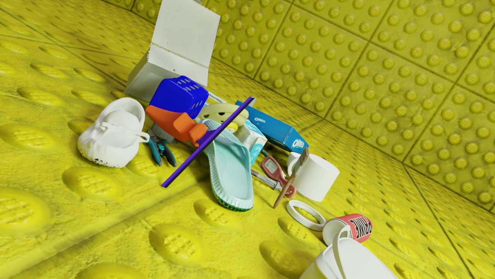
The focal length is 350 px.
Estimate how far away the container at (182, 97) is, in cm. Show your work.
Edges: (157, 87), (204, 102)
Physical size parallel to the image plane ~ 11.1 cm
Size in pixels = sqrt((204 - 157)**2 + (102 - 87)**2) = 49 px
Distance = focal length * physical size / size in pixels = 350 * 11.1 / 49 = 79.3 cm
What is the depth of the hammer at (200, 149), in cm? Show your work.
Edges: (160, 185), (282, 188)
Physical size parallel to the image plane ~ 28.1 cm
Size in pixels = sqrt((282 - 160)**2 + (188 - 185)**2) = 122 px
Distance = focal length * physical size / size in pixels = 350 * 28.1 / 122 = 80.6 cm
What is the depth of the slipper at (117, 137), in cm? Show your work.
Edges: (140, 104), (90, 160)
Physical size parallel to the image plane ~ 13.7 cm
Size in pixels = sqrt((140 - 90)**2 + (160 - 104)**2) = 75 px
Distance = focal length * physical size / size in pixels = 350 * 13.7 / 75 = 63.9 cm
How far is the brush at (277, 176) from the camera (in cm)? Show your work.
Edges: (264, 158), (292, 196)
Physical size parallel to the image plane ~ 11.8 cm
Size in pixels = sqrt((292 - 264)**2 + (196 - 158)**2) = 47 px
Distance = focal length * physical size / size in pixels = 350 * 11.8 / 47 = 87.9 cm
